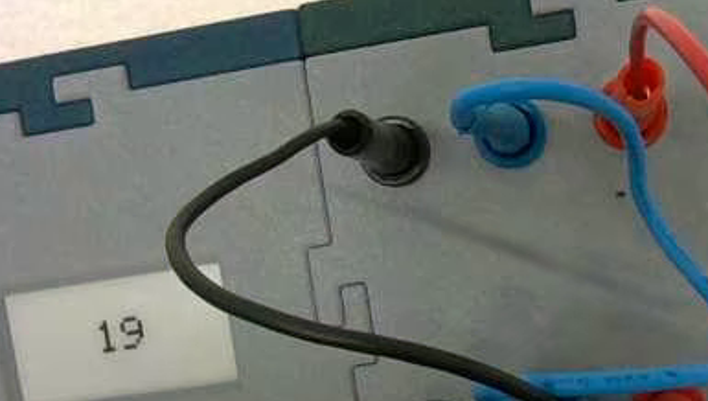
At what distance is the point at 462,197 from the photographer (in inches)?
6.05

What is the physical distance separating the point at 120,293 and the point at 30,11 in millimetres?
114

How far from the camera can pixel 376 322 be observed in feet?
0.518

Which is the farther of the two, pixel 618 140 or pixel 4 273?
pixel 4 273

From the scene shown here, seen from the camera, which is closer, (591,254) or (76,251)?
(591,254)

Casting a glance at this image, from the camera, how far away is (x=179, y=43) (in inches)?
6.75

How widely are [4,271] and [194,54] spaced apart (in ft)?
0.204

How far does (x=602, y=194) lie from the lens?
0.479 ft

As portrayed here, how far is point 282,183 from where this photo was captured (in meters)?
0.164

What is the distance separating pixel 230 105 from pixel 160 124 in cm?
1.5

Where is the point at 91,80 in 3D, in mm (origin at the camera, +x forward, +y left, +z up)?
(176, 52, 24)

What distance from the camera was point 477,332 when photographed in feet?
0.498

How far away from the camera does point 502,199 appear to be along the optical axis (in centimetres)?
15.1

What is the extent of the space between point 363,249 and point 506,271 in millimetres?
29

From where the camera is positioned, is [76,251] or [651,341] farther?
[76,251]

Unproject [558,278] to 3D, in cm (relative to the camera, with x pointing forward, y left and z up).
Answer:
(14.8, -4.0, -1.5)

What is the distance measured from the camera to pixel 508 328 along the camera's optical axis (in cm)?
15.0

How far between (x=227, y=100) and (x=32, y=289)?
59 millimetres

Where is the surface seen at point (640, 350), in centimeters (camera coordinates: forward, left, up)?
(14.2, -5.5, -2.9)

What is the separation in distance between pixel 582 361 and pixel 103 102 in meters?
0.111

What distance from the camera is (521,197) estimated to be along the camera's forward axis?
0.493ft
